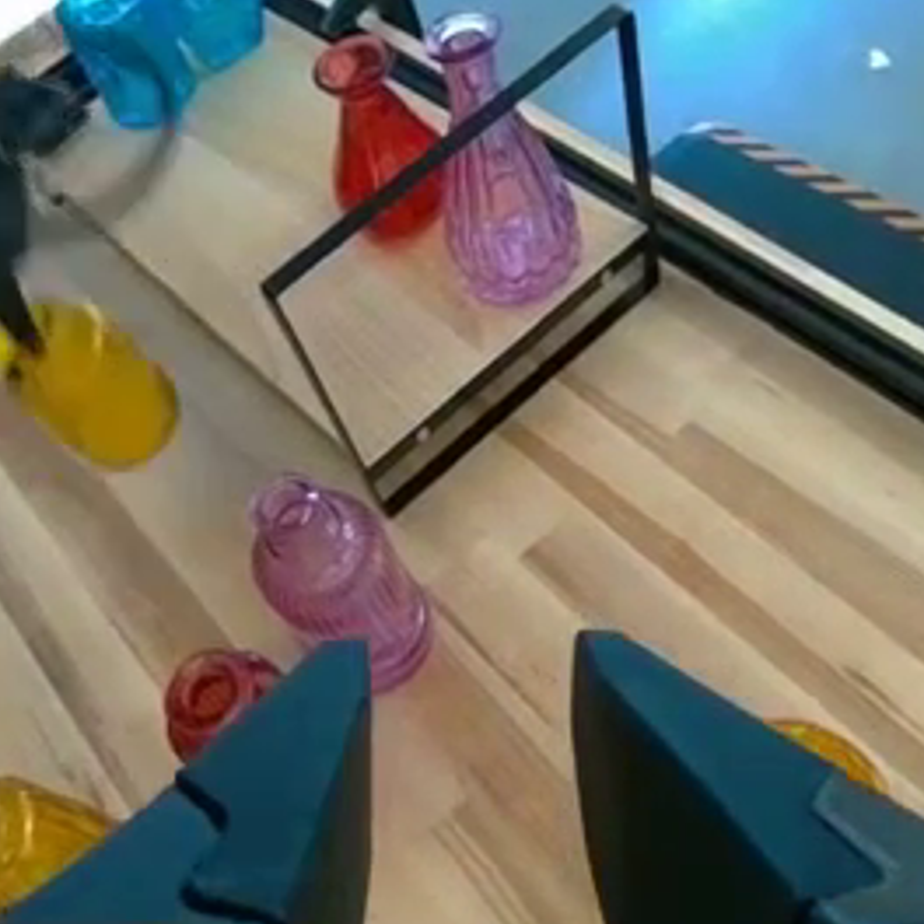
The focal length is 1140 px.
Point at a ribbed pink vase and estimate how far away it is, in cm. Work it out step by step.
Location: (330, 575)
Endpoints: (293, 624), (382, 535)
Apparent span = sqrt((382 - 293)^2 + (624 - 535)^2) = 126 px
True span: about 5.4 cm
Distance from the camera = focal length * true span / apparent span = 1140 * 5.4 / 126 = 48.9 cm
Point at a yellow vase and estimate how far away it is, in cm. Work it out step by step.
Location: (89, 383)
Endpoints: (21, 400), (75, 306)
Apparent span = sqrt((75 - 21)^2 + (400 - 306)^2) = 108 px
True span: about 5.2 cm
Distance from the camera = focal length * true span / apparent span = 1140 * 5.2 / 108 = 54.9 cm
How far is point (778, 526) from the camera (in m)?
0.533
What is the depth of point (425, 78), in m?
0.757
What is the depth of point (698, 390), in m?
0.585
